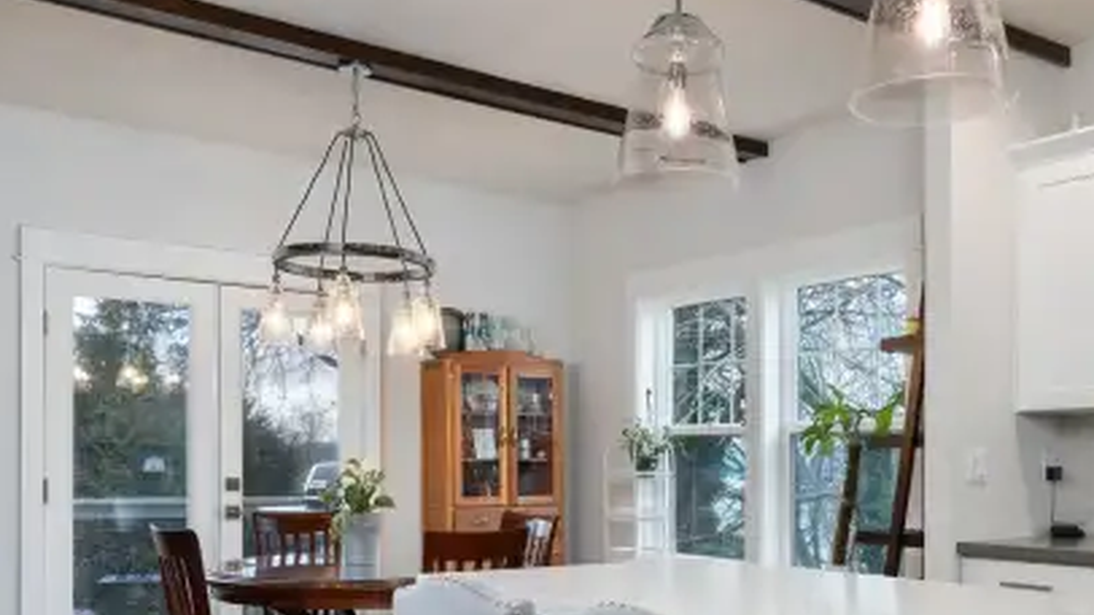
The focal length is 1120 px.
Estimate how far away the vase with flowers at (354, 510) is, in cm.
400.4
